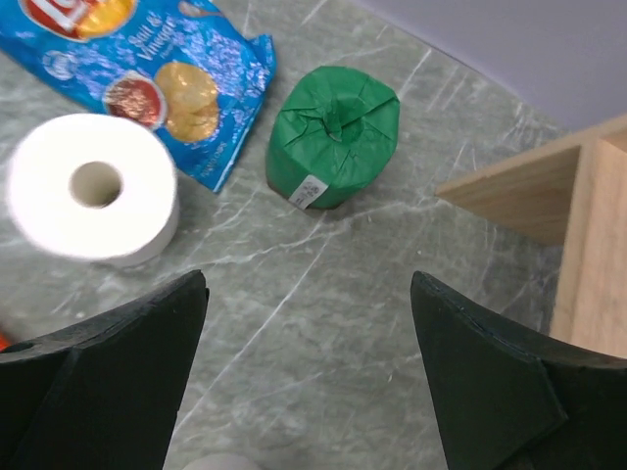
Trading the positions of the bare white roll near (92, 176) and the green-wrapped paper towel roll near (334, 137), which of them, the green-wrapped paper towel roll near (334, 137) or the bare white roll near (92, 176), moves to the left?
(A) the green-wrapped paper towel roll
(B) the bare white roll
A
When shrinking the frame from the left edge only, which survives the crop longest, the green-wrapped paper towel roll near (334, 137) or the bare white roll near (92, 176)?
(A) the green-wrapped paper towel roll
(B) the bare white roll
A
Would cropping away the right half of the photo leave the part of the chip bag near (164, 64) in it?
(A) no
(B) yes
B
